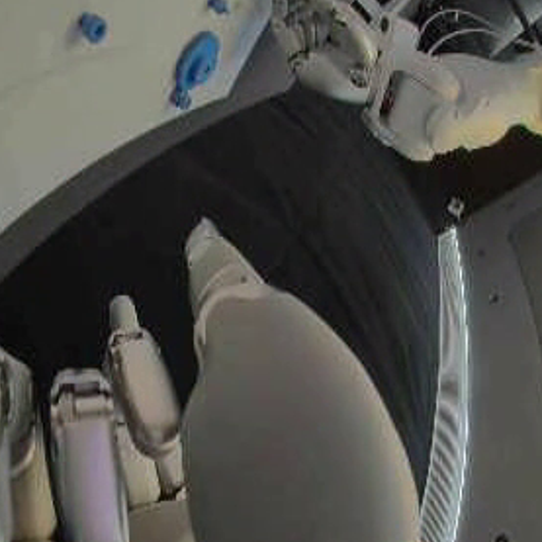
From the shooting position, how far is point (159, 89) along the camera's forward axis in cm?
25.4

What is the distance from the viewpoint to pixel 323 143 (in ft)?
4.801

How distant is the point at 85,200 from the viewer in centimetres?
27.0

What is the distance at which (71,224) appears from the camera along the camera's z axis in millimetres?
261

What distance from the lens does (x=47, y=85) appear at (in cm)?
12.6

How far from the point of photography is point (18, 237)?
0.182 metres

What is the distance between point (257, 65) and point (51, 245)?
416 millimetres

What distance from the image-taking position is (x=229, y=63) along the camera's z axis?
1.161 ft

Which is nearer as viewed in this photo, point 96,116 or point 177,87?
point 96,116

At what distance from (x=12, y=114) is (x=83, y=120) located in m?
0.074

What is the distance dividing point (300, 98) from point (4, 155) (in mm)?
1619

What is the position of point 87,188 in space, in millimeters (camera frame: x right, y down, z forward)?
(-208, -89, 259)

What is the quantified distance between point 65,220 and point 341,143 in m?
1.643

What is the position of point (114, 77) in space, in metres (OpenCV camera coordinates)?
(-0.121, -0.142, 0.184)

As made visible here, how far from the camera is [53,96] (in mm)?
137

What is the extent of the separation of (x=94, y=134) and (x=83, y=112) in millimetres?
34

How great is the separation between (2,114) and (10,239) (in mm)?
122

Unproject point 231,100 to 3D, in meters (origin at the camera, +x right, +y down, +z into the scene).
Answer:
(-0.061, -0.262, 0.477)

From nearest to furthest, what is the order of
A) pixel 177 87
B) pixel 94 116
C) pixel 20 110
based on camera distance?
pixel 20 110, pixel 94 116, pixel 177 87

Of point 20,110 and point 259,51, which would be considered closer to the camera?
point 20,110

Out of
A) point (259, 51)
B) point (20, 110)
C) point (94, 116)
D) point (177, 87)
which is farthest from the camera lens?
point (259, 51)

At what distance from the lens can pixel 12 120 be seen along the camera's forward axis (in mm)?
112

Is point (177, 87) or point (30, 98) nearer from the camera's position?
point (30, 98)
